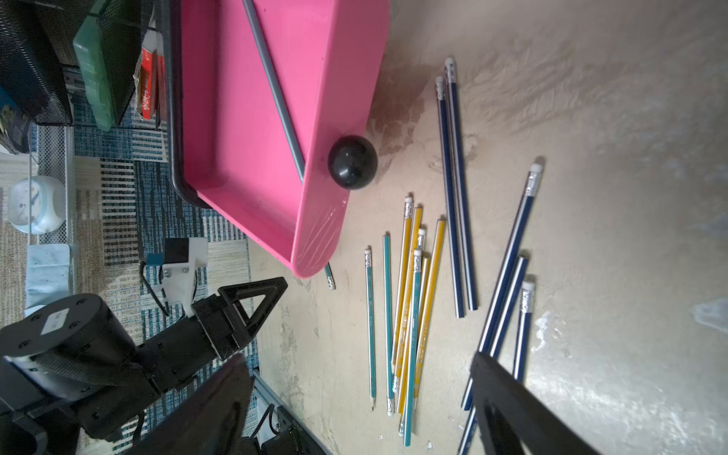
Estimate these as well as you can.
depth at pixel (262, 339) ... 67.8 centimetres
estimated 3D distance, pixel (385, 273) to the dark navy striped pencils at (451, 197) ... 11.0 centimetres
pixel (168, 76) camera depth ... 20.3 centimetres
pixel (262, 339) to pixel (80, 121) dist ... 65.2 centimetres
